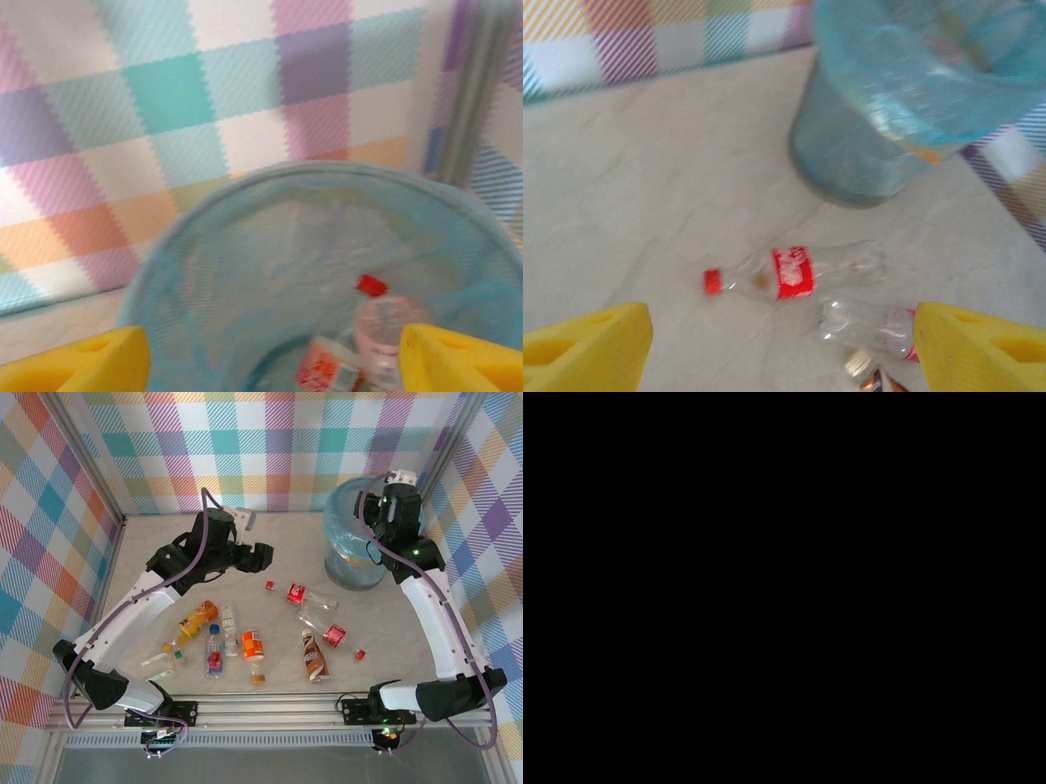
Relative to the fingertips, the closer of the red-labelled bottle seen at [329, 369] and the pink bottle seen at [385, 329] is the pink bottle.
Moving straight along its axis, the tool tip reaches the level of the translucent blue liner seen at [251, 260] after two hundred forty-nine millimetres.
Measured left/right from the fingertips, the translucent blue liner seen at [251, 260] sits eighteen millimetres left.
